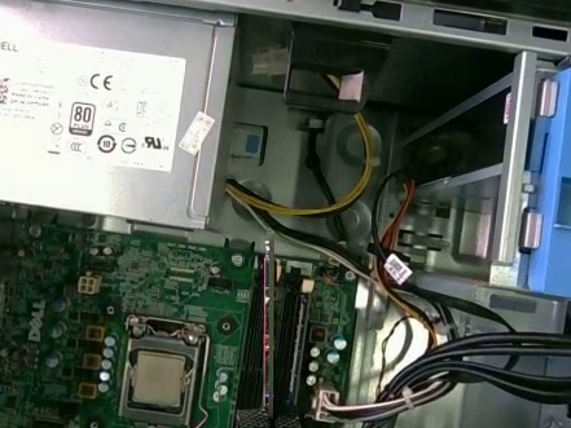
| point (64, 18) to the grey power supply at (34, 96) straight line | 1.2 inches |
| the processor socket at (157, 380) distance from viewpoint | 12.3 inches |
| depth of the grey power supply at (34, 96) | 7.2 inches |
